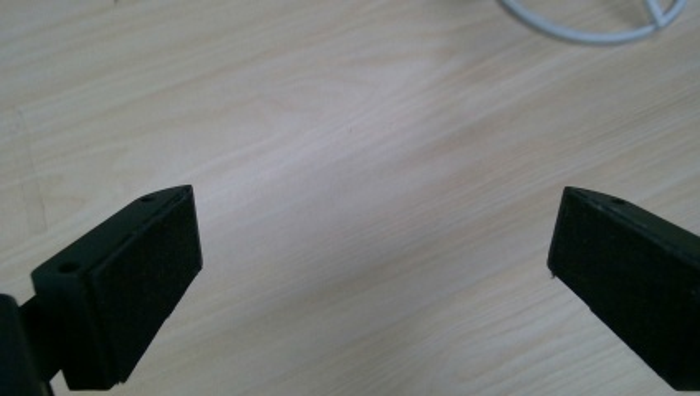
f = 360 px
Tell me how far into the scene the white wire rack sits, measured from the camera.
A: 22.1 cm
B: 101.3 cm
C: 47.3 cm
A
